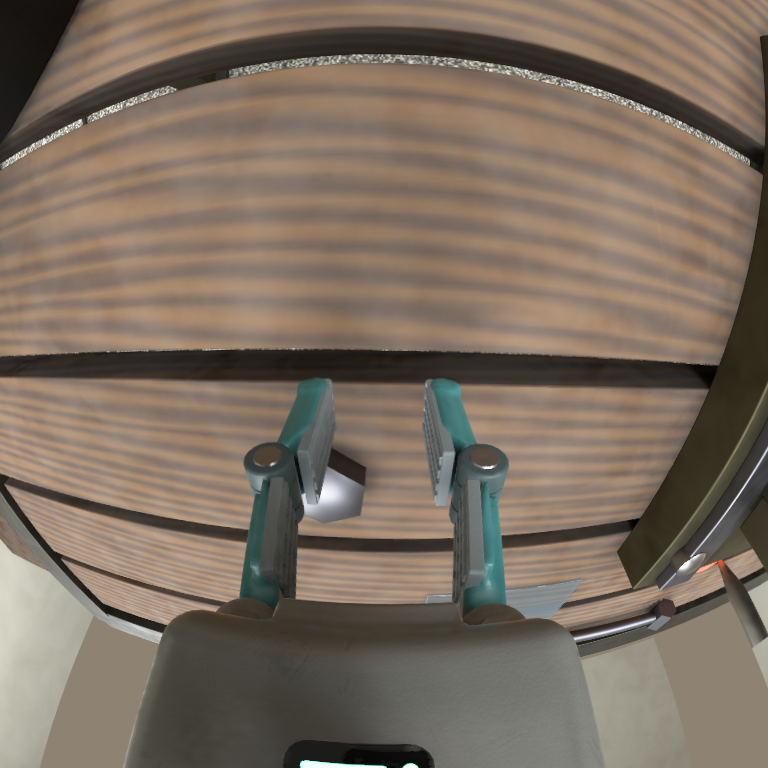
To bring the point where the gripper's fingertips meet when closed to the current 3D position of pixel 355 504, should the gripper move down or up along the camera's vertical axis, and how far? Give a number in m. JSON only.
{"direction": "down", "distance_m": 0.054}

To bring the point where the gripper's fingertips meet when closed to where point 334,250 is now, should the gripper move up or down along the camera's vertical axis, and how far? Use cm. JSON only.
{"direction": "up", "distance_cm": 7.3}

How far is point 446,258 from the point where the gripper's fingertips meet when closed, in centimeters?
7.7

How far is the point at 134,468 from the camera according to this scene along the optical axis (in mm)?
223

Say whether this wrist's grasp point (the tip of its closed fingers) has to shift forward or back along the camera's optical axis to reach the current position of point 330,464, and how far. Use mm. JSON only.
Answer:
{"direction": "forward", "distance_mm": 60}

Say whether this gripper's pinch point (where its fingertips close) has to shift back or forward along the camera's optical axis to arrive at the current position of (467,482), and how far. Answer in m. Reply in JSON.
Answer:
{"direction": "back", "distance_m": 0.042}

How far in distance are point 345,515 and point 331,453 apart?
3.8cm

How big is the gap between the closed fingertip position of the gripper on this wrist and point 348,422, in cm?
6.4

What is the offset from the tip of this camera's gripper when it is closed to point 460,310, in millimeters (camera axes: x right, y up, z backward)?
(37, 49, -28)

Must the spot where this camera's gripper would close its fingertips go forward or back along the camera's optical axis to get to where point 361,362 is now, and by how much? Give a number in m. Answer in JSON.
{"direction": "forward", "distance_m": 0.068}

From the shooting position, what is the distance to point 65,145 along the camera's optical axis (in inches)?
4.40

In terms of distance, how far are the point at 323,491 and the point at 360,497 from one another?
0.022 meters

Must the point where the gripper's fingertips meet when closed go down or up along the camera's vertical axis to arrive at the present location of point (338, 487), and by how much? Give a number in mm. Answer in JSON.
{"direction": "down", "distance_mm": 41}

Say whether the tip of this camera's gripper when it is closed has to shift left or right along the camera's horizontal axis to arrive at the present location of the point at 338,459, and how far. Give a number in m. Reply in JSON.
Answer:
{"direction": "left", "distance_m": 0.023}

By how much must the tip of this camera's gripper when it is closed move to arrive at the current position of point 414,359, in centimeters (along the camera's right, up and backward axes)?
(1.9, 2.9, -7.2)

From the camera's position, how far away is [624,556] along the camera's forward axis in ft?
0.856

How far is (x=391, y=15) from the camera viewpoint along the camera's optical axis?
0.096 meters

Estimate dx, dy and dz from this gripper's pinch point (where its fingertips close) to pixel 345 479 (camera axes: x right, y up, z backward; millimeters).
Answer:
(-19, -37, -60)

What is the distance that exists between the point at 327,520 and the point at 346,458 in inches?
1.59

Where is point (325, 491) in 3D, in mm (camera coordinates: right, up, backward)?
(-32, -59, -194)
